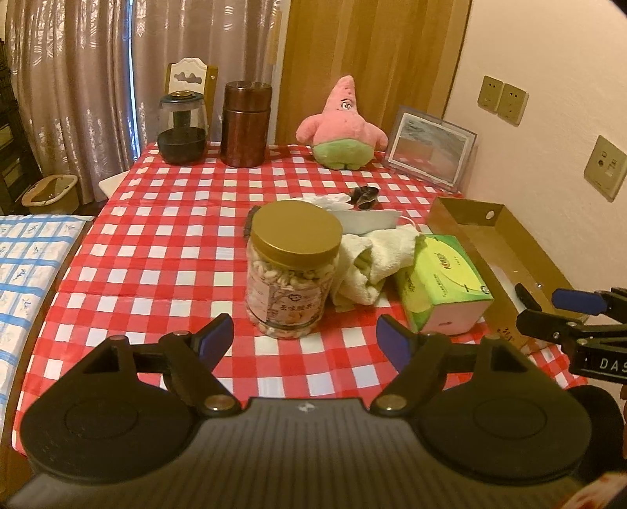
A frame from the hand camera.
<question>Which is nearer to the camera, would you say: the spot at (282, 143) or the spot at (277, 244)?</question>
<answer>The spot at (277, 244)</answer>
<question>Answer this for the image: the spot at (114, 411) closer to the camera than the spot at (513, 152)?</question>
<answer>Yes</answer>
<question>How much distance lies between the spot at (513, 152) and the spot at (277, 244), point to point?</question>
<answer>About 23.9 inches</answer>
